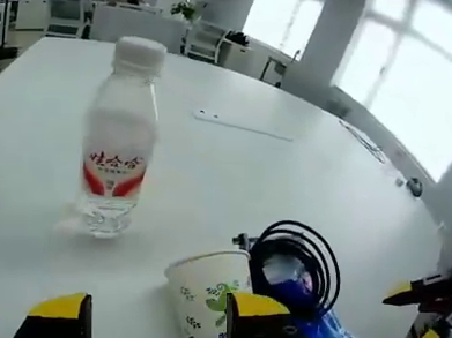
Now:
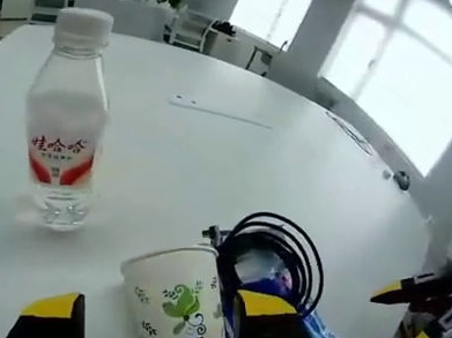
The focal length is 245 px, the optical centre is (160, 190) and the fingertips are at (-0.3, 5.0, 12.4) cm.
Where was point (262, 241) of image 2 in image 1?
[285, 247]
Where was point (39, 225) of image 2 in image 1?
[82, 233]
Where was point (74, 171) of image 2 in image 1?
[127, 184]
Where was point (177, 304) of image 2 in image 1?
[219, 299]
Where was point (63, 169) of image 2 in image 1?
[117, 182]
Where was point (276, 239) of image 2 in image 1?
[298, 245]
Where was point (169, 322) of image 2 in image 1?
[212, 316]
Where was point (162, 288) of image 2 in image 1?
[206, 287]
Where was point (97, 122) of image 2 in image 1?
[149, 141]
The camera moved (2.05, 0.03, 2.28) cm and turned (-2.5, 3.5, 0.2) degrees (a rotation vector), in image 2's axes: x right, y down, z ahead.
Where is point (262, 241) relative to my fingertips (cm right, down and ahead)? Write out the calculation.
Match in image 1: (285, 247)
Lens distortion: too large to triangulate
Depth ≈ 23.0 cm
Right of the camera ≈ 10.5 cm
Down from the camera ≈ 5.2 cm
Offset = (right, down, depth) - fingertips = (10.5, 5.2, 23.0) - (-0.3, 5.0, 12.4) = (10.8, 0.2, 10.6) cm
Between the fingers? no
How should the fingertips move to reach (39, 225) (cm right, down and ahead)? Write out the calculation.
Match in image 1: (82, 233)
Lens distortion: too large to triangulate
Depth ≈ 20.1 cm
Right of the camera ≈ -10.9 cm
Down from the camera ≈ 3.2 cm
Offset = (right, down, depth) - fingertips = (-10.9, 3.2, 20.1) - (-0.3, 5.0, 12.4) = (-10.6, -1.8, 7.7) cm
Between the fingers? no
